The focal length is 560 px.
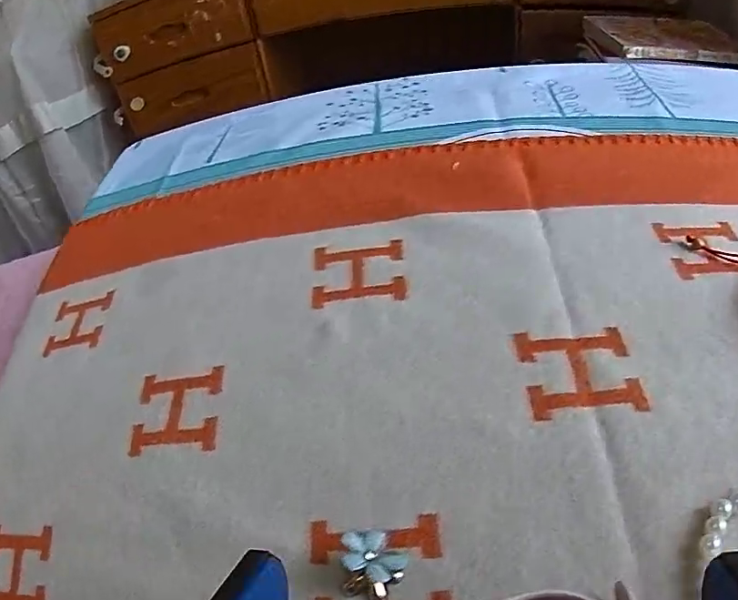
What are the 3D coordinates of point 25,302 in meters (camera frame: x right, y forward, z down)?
(-0.411, 0.575, -0.018)

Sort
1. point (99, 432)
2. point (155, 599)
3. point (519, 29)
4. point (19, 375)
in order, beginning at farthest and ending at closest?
point (519, 29) → point (19, 375) → point (99, 432) → point (155, 599)

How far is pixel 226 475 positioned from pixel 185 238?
0.172 m

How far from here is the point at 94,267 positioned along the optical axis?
341mm

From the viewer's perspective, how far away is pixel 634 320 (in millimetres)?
219

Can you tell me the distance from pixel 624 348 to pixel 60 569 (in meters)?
0.258

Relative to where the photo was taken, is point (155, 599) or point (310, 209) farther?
point (310, 209)

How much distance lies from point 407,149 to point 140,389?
0.210 metres

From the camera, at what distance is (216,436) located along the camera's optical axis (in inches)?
8.79

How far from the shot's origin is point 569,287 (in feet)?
0.788

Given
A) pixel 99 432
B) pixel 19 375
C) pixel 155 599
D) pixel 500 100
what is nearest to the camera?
pixel 155 599

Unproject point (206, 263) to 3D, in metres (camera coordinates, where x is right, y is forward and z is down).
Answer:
(-0.092, 0.309, -0.023)

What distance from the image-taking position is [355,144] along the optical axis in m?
0.373

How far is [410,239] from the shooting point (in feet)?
0.931

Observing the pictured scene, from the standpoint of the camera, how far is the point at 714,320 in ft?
0.691

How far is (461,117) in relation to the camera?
37.5 centimetres

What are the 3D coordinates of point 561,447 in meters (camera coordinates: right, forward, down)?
(0.068, 0.186, 0.052)

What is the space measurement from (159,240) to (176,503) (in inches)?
7.34

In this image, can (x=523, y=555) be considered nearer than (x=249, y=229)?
Yes

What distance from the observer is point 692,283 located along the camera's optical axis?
228mm

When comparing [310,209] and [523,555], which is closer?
[523,555]

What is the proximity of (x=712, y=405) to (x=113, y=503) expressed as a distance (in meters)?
0.249

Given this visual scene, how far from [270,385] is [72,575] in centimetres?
12.1
